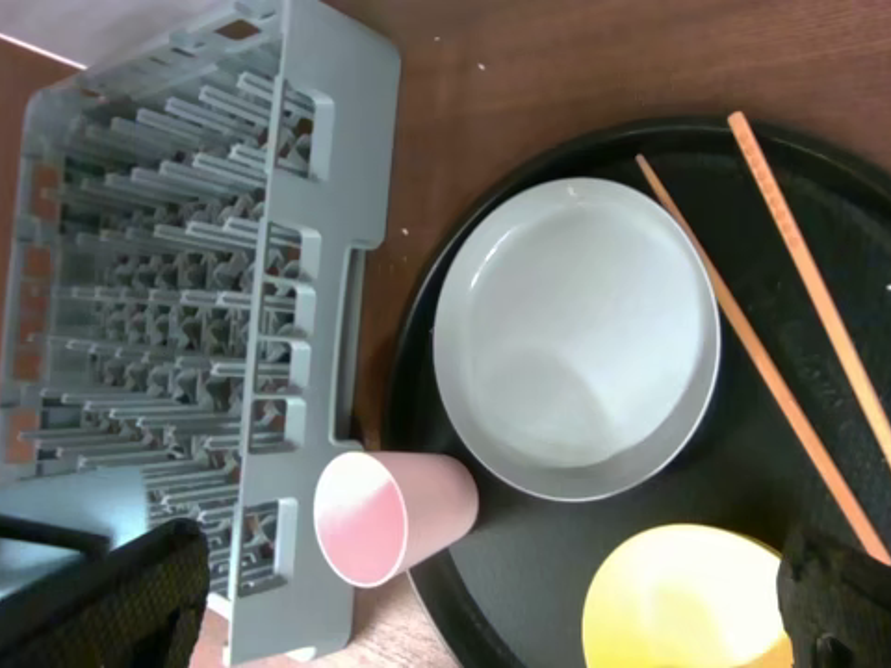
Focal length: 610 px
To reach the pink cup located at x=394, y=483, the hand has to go left.
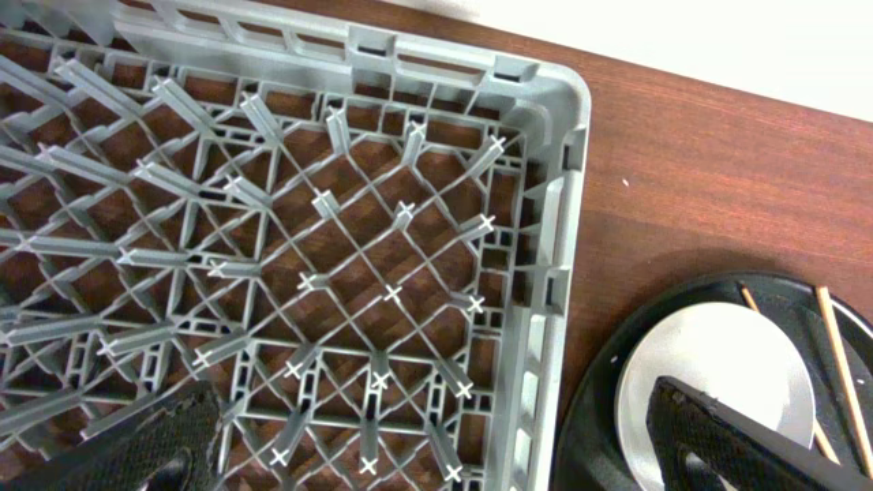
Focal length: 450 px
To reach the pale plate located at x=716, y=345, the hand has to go right.
